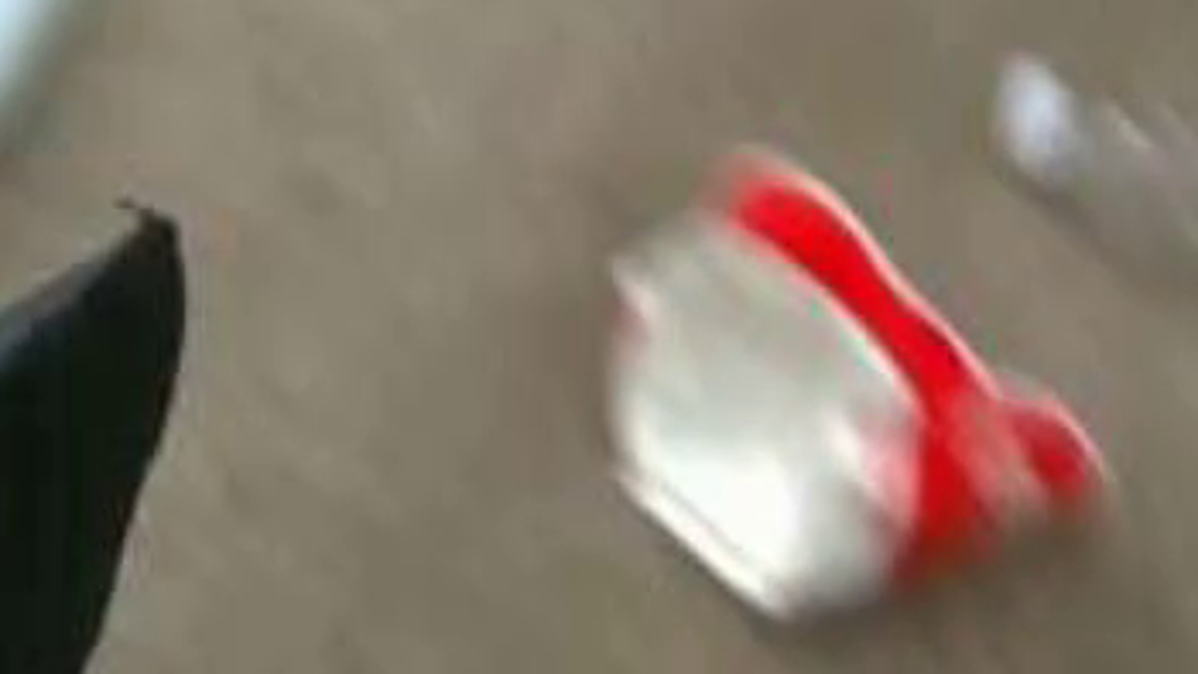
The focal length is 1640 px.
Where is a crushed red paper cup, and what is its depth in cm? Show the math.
Pixel: (812, 432)
Edges: (695, 553), (925, 304)
Apparent size = √((925 - 695)² + (553 - 304)²) = 339 px
Physical size ≈ 10.3 cm
Depth = focal length × physical size / apparent size = 1640 × 10.3 / 339 = 49.8 cm
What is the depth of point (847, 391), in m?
0.49
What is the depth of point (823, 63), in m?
0.67
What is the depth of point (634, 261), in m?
0.59
